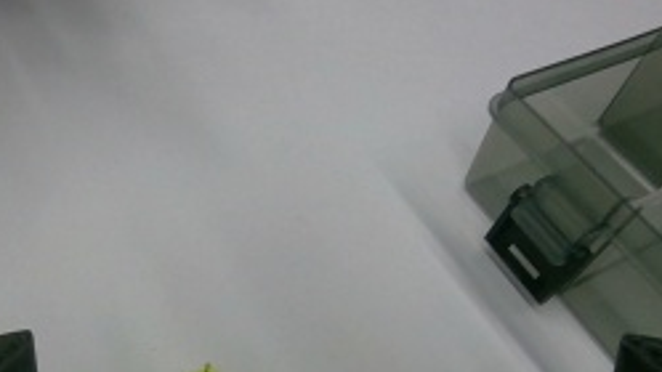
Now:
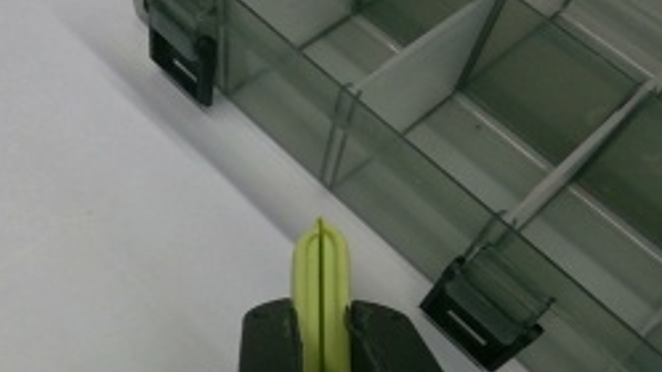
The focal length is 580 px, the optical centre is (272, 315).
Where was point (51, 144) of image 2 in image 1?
[373, 310]
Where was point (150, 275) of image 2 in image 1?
out of view
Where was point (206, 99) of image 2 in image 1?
[543, 298]
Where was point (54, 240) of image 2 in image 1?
out of view
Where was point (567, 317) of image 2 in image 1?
out of view
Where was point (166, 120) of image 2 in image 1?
[490, 307]
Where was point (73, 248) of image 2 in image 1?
out of view
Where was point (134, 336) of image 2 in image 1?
out of view
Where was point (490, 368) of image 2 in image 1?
out of view
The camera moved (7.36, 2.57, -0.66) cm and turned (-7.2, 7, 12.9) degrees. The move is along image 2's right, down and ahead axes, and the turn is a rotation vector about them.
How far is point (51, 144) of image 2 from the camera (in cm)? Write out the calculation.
In image 1: (373, 310)
Lens distortion: small
Without the rotation = (373, 310) rotated by (7.2, -7, -12.9) degrees = (291, 223)
Parallax in x = 291 - 51 = 240 px
Pixels from centre = 291 - 272 = 19 px
Depth = (focal length × move right - pixels from centre × move ahead) / parallax = (580 × 7.36 - 19 × (-0.66)) / 240 = (4268.8 - (-12.54)) / 240 = 4281.34 / 240 = 17.8 cm
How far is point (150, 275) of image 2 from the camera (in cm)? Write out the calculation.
In image 1: out of view, so can't triangulate
Estimated depth ≈ 16.3 cm
